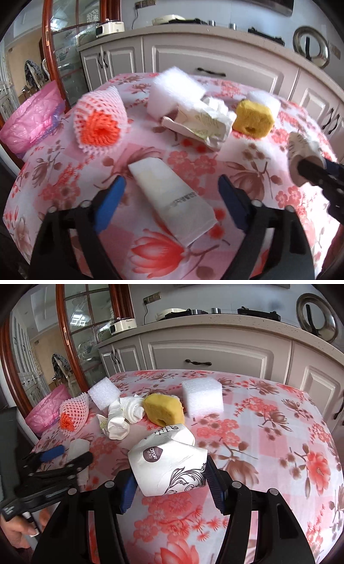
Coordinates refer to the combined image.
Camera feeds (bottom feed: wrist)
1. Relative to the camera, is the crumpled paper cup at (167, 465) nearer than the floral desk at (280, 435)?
Yes.
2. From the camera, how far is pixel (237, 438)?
Seen from the camera, pixel (237, 438) lies at a depth of 7.4 in.
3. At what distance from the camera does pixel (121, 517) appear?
From the viewpoint of this photo, pixel (121, 517) is 4.9 in away.
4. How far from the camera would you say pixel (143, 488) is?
Pixel (143, 488) appears at a camera distance of 3.6 in.
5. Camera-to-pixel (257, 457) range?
In camera coordinates, pixel (257, 457) has a depth of 6.1 in.
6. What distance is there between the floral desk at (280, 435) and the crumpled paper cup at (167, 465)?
The distance separating the floral desk at (280, 435) and the crumpled paper cup at (167, 465) is roughly 8.0 in.
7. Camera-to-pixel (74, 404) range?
Pixel (74, 404) appears at a camera distance of 9.6 in.
